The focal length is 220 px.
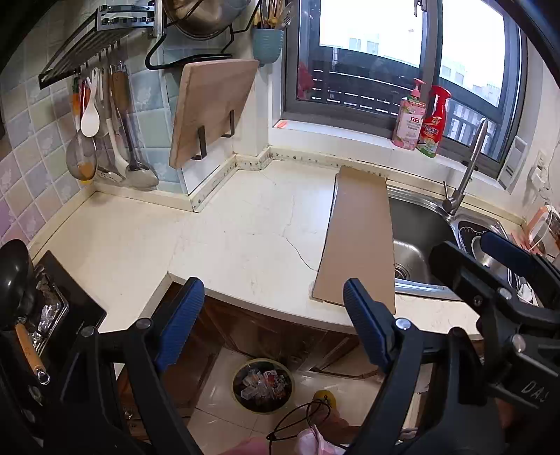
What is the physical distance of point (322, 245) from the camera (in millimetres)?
502

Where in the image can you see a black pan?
(14,277)

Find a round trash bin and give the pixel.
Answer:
(263, 387)

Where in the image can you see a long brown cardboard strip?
(361, 238)

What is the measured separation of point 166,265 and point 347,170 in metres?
0.677

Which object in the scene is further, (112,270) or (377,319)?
(112,270)

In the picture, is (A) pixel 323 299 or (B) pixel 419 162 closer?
(A) pixel 323 299

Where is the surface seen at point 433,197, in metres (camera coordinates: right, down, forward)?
(0.610, -0.100, 0.678)

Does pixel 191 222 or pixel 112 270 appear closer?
pixel 112 270

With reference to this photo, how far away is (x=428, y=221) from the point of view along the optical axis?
0.633m

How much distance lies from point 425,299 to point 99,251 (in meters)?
0.813

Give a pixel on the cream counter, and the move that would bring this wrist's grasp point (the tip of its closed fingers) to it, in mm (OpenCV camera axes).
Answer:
(245, 228), offset (-78, -24, 398)

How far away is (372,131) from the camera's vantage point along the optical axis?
748 mm

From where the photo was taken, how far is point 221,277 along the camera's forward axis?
1.368 ft

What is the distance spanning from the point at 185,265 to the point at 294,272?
0.763 ft

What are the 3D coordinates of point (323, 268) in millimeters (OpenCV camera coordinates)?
(97, 95, 445)

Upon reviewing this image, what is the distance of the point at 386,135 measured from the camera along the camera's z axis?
737 millimetres

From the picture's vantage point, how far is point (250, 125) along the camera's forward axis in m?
0.619

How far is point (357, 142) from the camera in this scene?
2.221 ft

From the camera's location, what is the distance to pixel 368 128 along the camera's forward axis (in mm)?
746

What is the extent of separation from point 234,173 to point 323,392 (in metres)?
1.038
